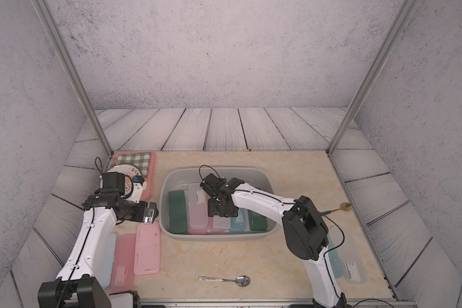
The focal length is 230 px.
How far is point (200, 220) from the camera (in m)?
0.935
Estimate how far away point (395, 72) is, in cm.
84.3
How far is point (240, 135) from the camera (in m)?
1.193
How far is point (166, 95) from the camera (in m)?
1.034
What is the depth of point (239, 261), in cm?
86.8
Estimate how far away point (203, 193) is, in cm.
101.7
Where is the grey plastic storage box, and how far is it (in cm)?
(180, 210), 96.5 cm
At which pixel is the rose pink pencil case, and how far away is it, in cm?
(123, 274), 82.4 cm
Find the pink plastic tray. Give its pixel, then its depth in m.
(149, 180), 1.110 m
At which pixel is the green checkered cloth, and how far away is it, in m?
(140, 159), 1.185 m
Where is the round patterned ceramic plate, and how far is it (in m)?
(129, 171), 1.121 m
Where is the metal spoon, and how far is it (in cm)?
(243, 281), 79.6 cm
